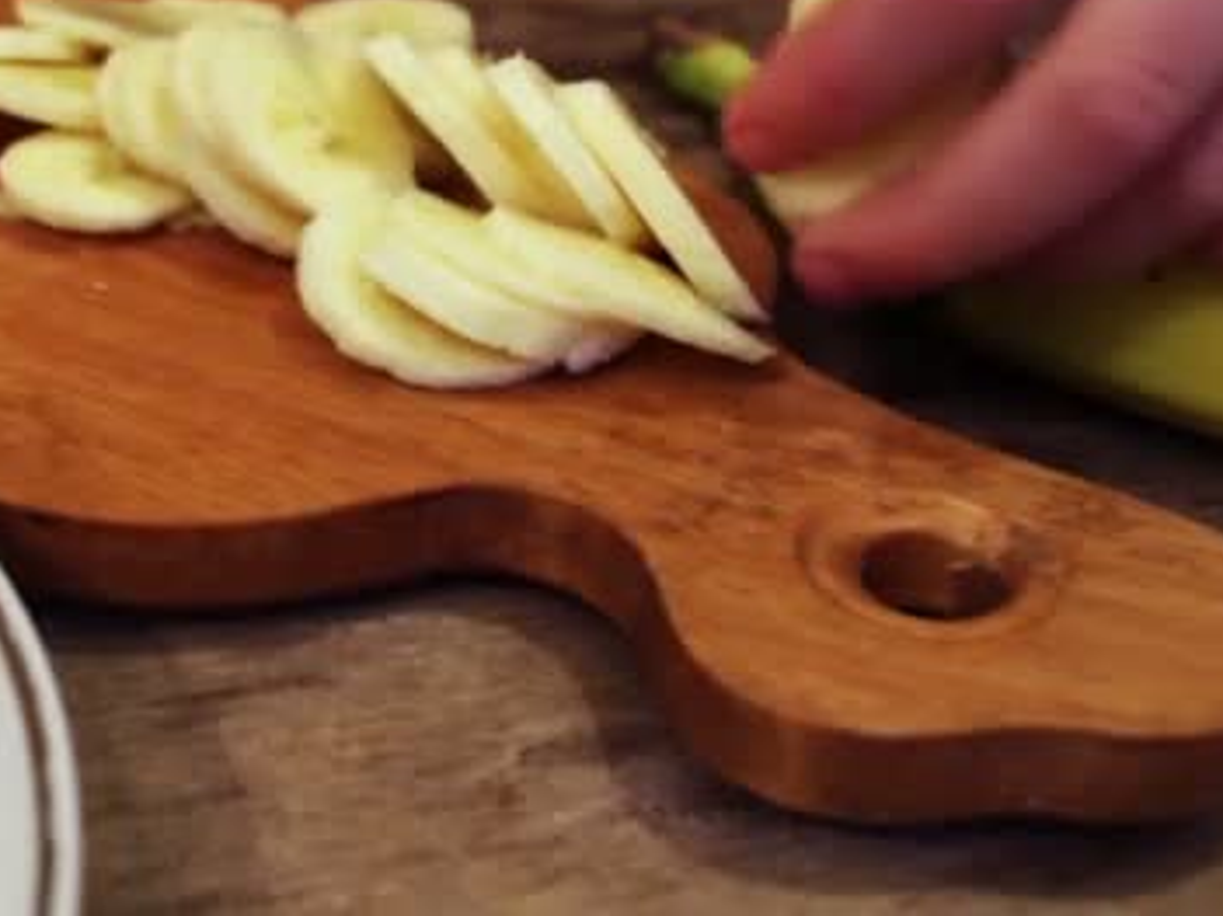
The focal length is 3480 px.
Based on this photo, what's the distance between pixel <391, 555> and the pile of banana slice at <196, 137> in millimetres? Reply in plain English.
Roughly 72 mm in a straight line.
distance pixel <890, 360> and the hole in cutting board at <932, 576>
Measure in millimetres. Reply in plain English.
Best guess: 63 mm.
Give me the range from the camera to the hole in cutting board. Measure in millimetres. Reply in plain English.
Maybe 403 mm.
Need depth of the pile of banana slice at <196, 137> from the camera. Measure in millimetres. Reply in plain English.
Depth: 451 mm.
Give me the range from the camera to pixel <440, 726>. Measure in millimetres. Reply in plain English.
I'd estimate 390 mm.
How far is pixel <391, 555> from me, looking through this camera in millimetres? Reply in plain English.
Pixel <391, 555> sits about 409 mm away.
What is the depth value of pixel <1203, 377> in millimetres? Reply in plain English.
It's 435 mm away.
